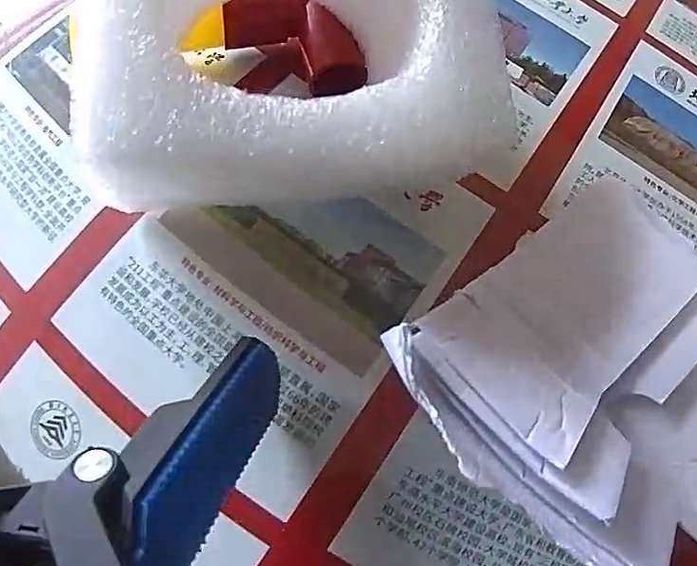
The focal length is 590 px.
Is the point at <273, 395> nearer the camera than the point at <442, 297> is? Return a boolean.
true
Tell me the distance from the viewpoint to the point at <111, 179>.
roughly 9.7cm
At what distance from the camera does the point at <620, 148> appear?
roughly 16.8cm
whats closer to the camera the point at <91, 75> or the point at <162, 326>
the point at <91, 75>
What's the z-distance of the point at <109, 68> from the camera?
roughly 9.1cm
